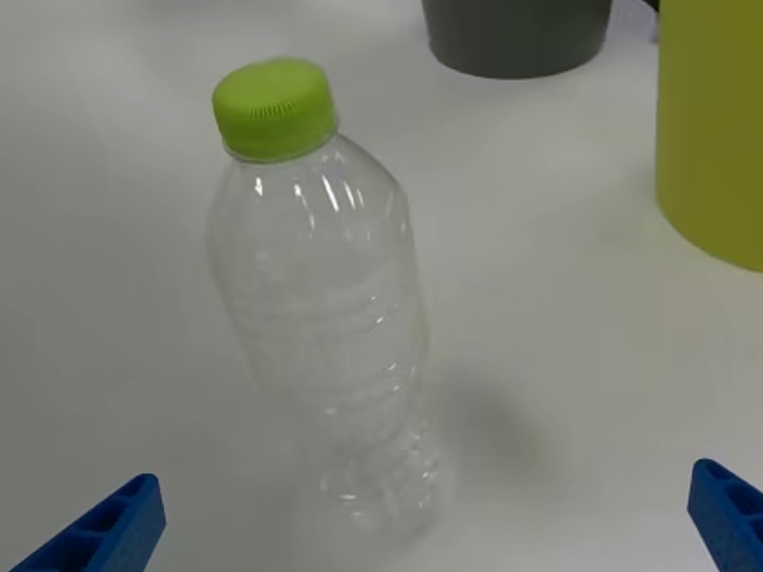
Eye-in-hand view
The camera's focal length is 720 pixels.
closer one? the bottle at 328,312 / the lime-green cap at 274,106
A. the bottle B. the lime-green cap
B
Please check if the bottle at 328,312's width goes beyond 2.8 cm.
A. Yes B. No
A
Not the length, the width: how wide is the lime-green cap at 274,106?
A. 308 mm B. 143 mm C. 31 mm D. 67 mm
C
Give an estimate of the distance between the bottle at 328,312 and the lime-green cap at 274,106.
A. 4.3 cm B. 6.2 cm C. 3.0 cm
B
